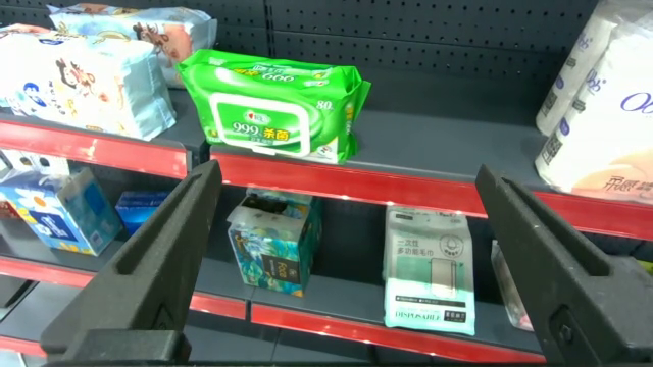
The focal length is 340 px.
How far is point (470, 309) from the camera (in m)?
0.654
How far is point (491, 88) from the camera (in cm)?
55.1
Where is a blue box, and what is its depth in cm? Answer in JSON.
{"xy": [61, 209], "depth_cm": 64.6}
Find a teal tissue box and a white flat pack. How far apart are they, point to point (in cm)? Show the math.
Teal tissue box: at (270, 245), depth ≈ 67.5 cm
White flat pack: at (429, 268), depth ≈ 69.0 cm
Difference across the image ≈ 32.6 cm
Depth difference = 69.0 - 67.5 = 1.5 cm
Total distance = √(difference across the image² + depth difference²) = √(32.6² + 1.5²) = 32.6 cm
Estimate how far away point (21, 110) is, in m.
0.455
